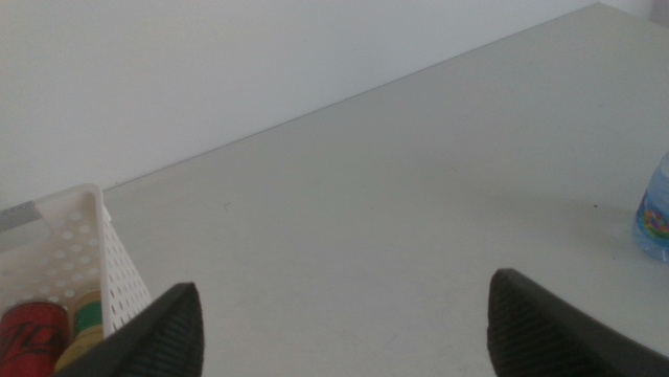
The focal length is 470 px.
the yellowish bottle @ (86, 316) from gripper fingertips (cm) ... 37.6
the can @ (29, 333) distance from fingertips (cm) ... 38.6
